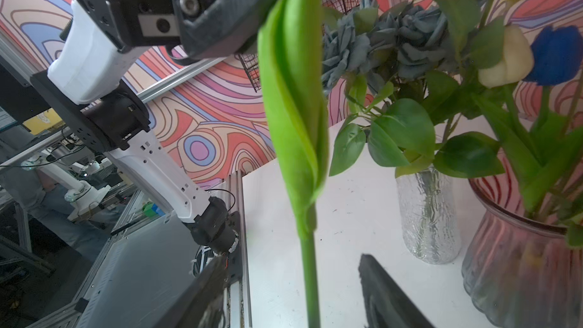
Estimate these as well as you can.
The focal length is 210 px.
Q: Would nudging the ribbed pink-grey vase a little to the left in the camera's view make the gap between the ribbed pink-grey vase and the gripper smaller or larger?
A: smaller
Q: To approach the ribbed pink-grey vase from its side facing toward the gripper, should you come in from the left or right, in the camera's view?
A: left
